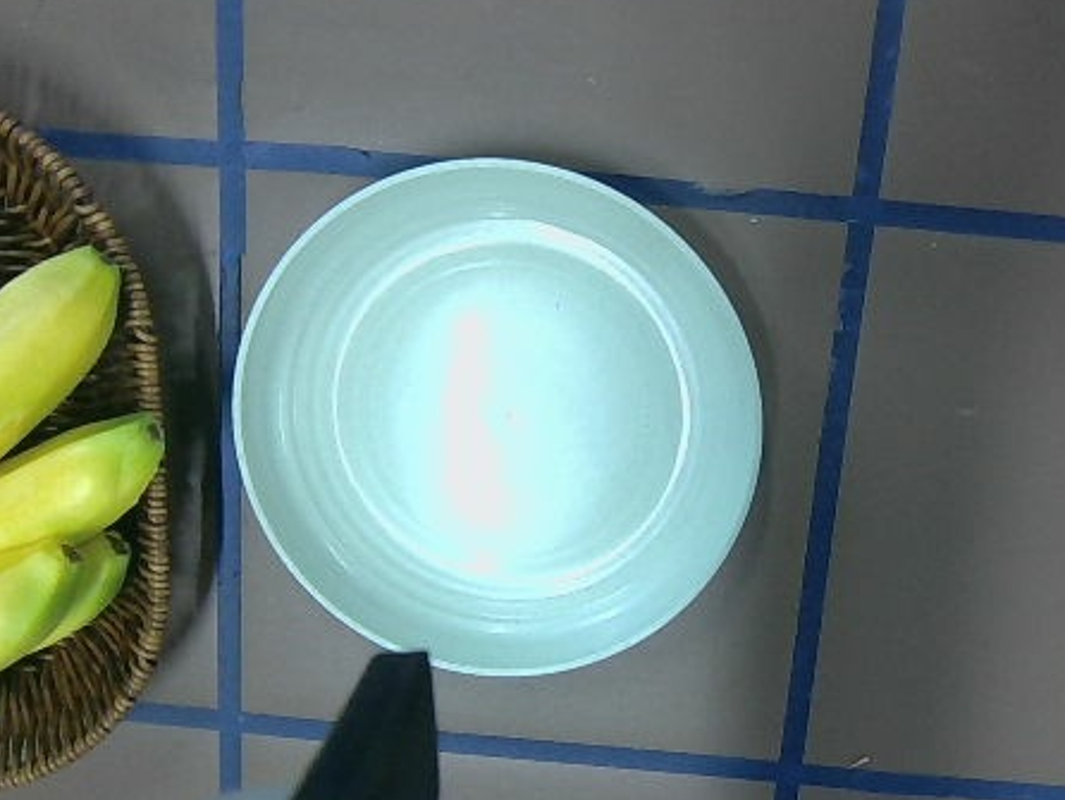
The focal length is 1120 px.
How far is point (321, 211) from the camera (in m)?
0.423
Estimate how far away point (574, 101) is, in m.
0.412
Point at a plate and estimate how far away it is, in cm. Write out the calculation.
Pixel: (502, 416)
Endpoints: (235, 417), (760, 417)
Size in the image = 760 - 235 = 525 px
Physical size ≈ 19.6 cm
Depth = focal length * physical size / size in the image = 1120 * 19.6 / 525 = 41.8 cm
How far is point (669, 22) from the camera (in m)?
0.405
